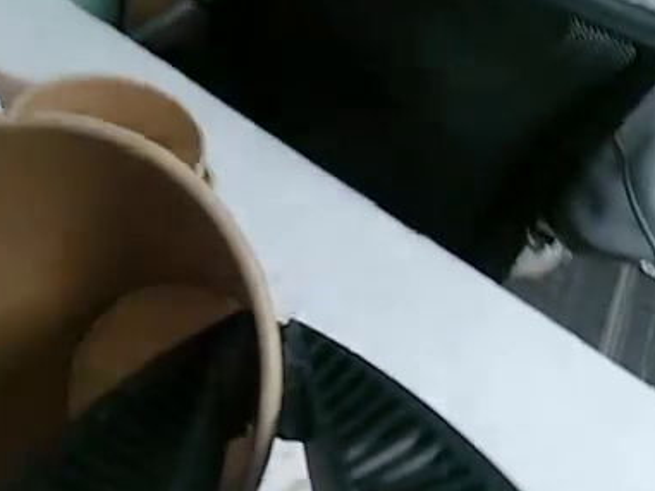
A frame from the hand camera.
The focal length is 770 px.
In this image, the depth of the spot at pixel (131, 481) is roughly 9 centimeters.
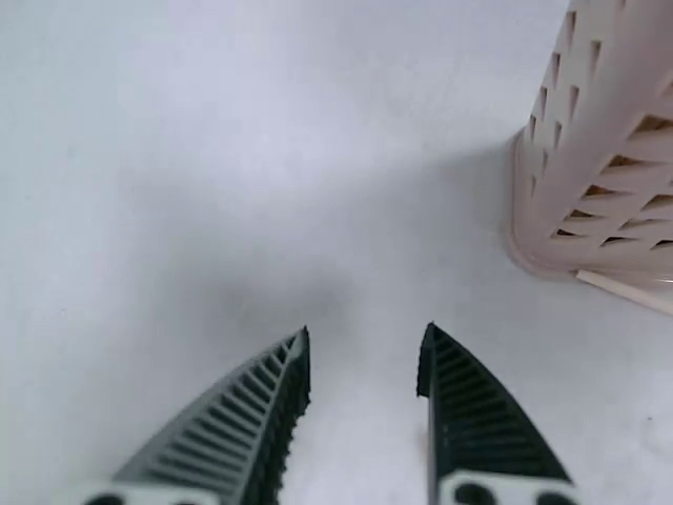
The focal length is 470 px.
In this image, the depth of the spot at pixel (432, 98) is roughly 22 centimeters.
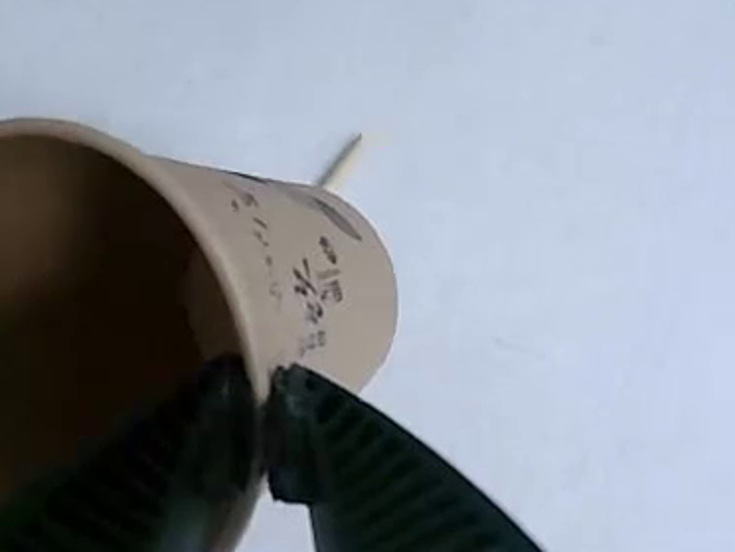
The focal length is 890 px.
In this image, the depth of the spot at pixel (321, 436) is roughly 12 centimeters.
